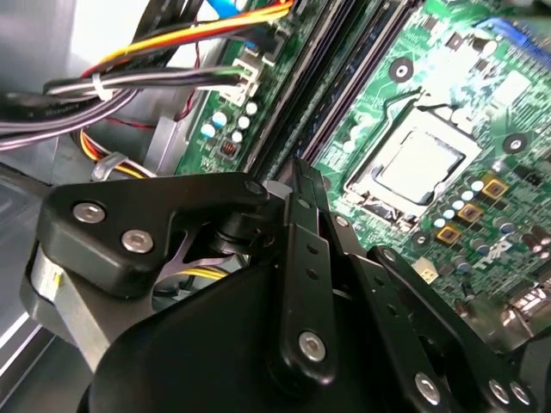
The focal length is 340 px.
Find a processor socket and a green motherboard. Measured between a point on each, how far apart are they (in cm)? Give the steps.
Processor socket: at (422, 152), depth ≈ 18.3 cm
Green motherboard: at (435, 163), depth ≈ 18.6 cm
Gap in the image plane ≈ 1.0 cm
Depth gap = 18.6 - 18.3 = 0.3 cm
Straight-line distance = sqrt(gap in the image plane^2 + depth gap^2) = sqrt(1.0^2 + 0.3^2) = 1.0 cm
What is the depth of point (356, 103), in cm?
17.9
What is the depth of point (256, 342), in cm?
6.6
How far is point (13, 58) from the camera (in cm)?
20.1
